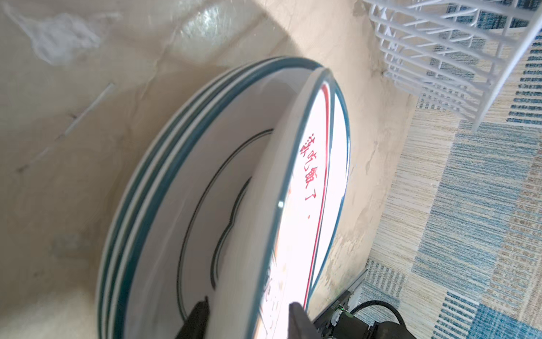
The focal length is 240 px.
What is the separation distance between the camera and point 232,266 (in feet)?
0.233

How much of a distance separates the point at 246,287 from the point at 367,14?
0.281 metres

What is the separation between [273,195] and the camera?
0.076 metres

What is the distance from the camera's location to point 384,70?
0.357 metres

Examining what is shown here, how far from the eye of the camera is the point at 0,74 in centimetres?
6.3

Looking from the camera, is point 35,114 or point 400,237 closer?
point 35,114

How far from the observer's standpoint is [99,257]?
0.095 meters

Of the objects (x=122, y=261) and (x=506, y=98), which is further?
(x=506, y=98)

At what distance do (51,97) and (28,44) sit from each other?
0.014 m

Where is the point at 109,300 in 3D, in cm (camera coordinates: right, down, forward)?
(-5.3, 4.0, 7.4)

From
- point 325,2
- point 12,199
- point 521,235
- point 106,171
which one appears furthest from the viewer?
point 521,235

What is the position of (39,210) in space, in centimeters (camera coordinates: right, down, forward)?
(-7.8, 1.3, 7.6)

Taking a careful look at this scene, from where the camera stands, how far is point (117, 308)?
73 millimetres

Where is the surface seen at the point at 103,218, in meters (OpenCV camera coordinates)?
(-0.069, 0.019, 0.094)

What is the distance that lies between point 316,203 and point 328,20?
0.449 ft

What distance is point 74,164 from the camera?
81 mm

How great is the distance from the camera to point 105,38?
81 mm

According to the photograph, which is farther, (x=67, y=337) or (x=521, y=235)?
(x=521, y=235)

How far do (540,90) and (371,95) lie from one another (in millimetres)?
545

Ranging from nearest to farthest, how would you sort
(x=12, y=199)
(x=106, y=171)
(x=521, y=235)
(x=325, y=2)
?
(x=12, y=199), (x=106, y=171), (x=325, y=2), (x=521, y=235)

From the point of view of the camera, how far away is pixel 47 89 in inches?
2.80

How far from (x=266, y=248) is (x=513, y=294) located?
2.614 ft

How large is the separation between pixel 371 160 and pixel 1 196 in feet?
1.480
